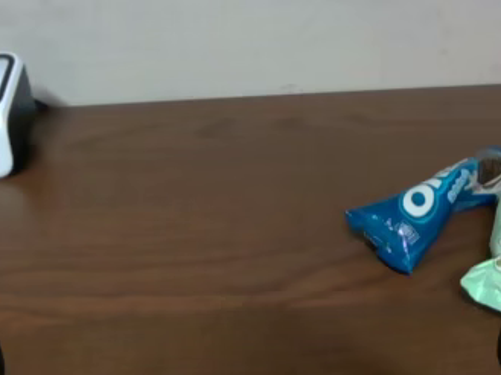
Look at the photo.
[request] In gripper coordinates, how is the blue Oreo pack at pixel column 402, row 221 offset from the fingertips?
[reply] Right 114 mm, down 104 mm and forward 231 mm.
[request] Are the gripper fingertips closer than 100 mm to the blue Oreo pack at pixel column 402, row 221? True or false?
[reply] False.
